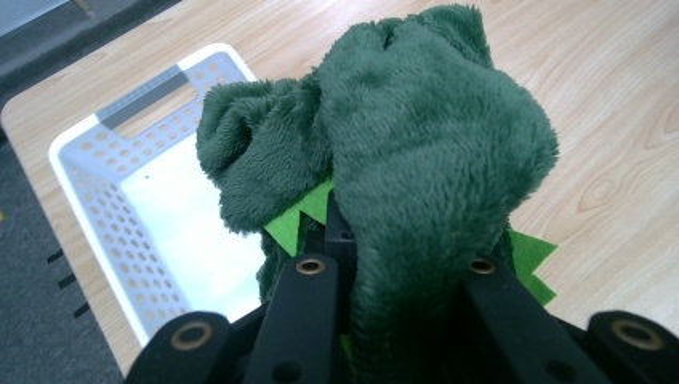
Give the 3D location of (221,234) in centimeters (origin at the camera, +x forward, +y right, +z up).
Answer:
(32.5, -11.0, -3.9)

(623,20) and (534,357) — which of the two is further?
(623,20)

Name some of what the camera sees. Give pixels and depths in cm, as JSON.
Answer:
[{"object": "white perforated plastic basket", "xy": [96, 199], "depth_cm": 28.7}]

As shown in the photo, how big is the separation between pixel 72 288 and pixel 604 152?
1167 mm

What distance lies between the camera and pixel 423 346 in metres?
0.071

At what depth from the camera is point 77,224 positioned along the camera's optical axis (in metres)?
0.336

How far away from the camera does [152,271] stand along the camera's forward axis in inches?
11.45

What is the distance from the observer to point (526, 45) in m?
0.376

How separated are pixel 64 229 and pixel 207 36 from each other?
0.255m

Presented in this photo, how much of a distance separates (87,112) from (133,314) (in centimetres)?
26.0

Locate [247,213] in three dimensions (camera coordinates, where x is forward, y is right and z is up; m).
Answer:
(0.102, -0.027, -0.006)

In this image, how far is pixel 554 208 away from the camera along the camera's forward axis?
1.047ft

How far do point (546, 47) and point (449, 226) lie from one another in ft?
1.334

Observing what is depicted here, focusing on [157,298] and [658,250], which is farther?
[658,250]

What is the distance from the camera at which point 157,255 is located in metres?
0.317

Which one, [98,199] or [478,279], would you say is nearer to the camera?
[478,279]

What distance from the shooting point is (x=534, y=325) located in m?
0.055

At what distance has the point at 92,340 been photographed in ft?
2.880
